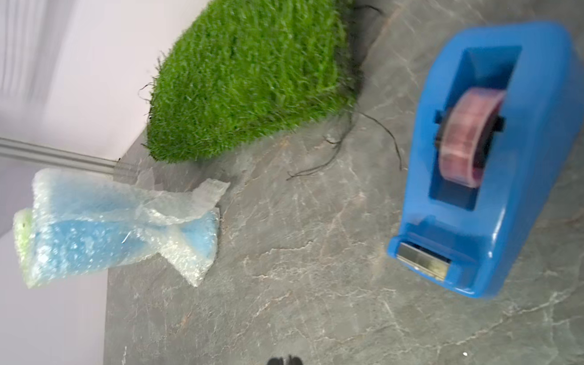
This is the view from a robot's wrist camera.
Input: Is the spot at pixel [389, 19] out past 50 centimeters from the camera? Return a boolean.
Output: false
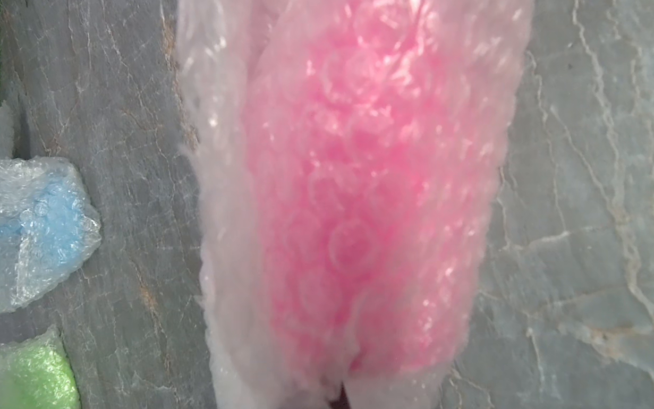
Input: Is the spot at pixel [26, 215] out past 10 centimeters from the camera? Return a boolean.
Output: true
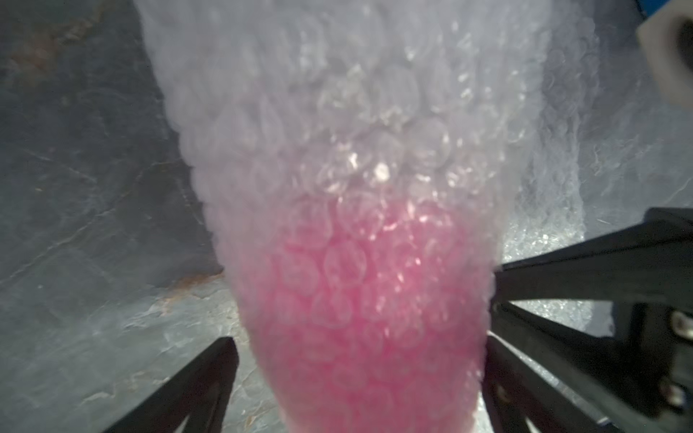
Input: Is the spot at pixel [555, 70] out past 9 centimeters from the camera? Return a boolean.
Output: true
